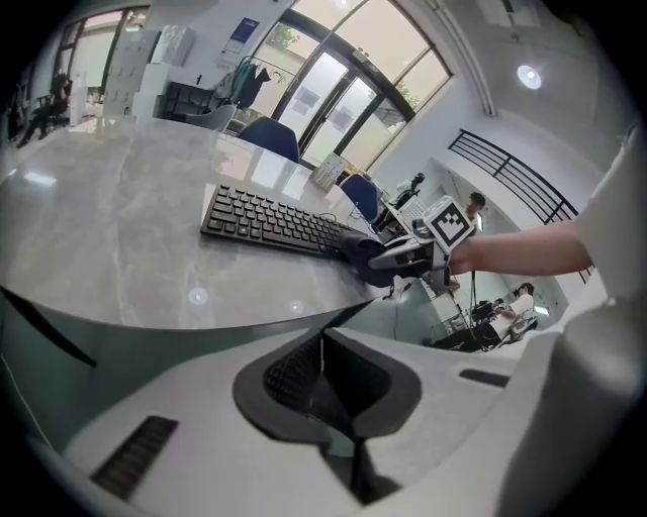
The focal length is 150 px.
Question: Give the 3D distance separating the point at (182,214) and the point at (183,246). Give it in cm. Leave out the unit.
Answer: 6.3

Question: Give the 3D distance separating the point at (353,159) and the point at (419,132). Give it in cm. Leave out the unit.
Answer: 180.9

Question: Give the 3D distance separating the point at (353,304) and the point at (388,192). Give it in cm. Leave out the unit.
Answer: 444.8

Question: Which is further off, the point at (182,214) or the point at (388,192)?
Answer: point at (388,192)

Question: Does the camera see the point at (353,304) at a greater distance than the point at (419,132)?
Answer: no

